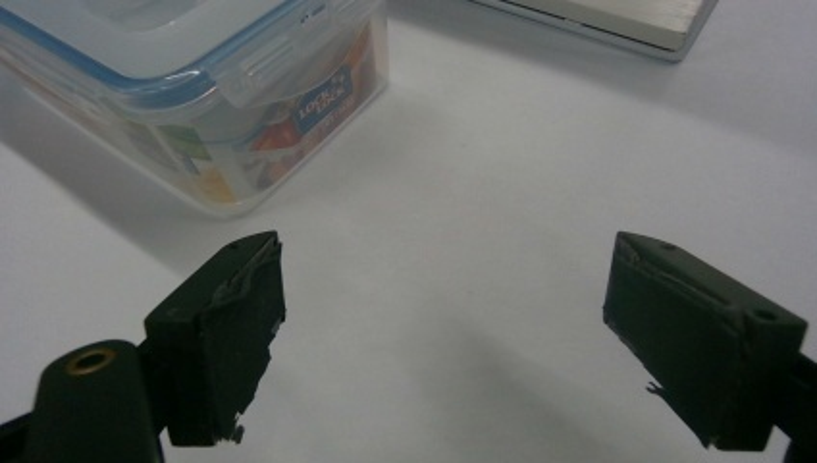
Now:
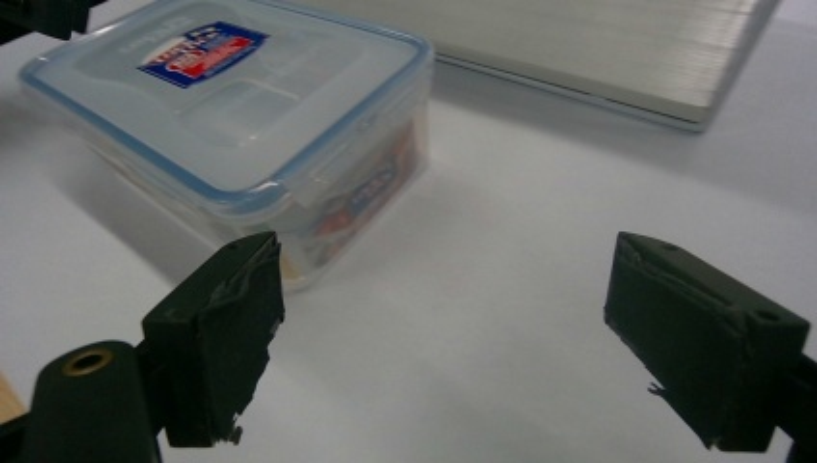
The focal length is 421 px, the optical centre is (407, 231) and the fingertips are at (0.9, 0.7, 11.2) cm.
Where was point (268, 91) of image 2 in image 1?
out of view
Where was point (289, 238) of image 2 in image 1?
[223, 150]
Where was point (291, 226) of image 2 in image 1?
[224, 135]
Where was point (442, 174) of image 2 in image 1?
[402, 99]
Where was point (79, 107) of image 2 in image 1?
out of view
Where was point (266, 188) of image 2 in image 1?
[186, 76]
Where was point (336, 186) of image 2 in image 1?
[276, 87]
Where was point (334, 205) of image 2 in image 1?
[276, 115]
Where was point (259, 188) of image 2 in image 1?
[177, 75]
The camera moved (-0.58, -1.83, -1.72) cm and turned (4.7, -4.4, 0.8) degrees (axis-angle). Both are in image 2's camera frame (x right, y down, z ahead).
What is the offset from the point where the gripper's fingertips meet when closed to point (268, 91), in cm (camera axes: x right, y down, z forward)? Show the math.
Same point in image 1: out of view, so can't triangulate
Depth ≈ 17.7 cm
Right of the camera = (x - centre x) × depth / focal length = (268 - 407) × 17.7 / 421 = -5.8 cm
Down from the camera = (y - centre y) × depth / focal length = (91 - 231) × 17.7 / 421 = -5.9 cm
From the fingertips = (right, down, depth) - fingertips = (-5.8, -5.9, 17.7) - (0.9, 0.7, 11.2) = (-6.7, -6.6, 6.5) cm
Would closing now pinch that exact spot? no
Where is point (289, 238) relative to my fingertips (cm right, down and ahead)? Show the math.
Same point in image 1: (223, 150)
Lens distortion: small
Corrected for the turn = (223, 150) rotated by (-4.7, 4.4, -0.8) degrees = (261, 189)
Disparity in y = 189 - 238 = -49 px
Pixels from centre = 189 - 231 = -42 px
Depth = (focal length × move down - pixels from centre × move ahead) / disparity = (421 × (-1.83) - (-42) × (-1.72)) / (-49) = (-770.43 - 72.24) / (-49) = -842.67 / (-49) = 17.2 cm
Right of the camera = (x - centre x) × depth / focal length = (289 - 407) × 17.2 / 421 = -4.8 cm
Down from the camera = (y - centre y) × depth / focal length = (238 - 231) × 17.2 / 421 = 0.3 cm
From the fingertips = (right, down, depth) - fingertips = (-4.8, 0.3, 17.2) - (0.9, 0.7, 11.2) = (-5.7, -0.4, 6.0) cm
Would closing now pinch that exact spot? no
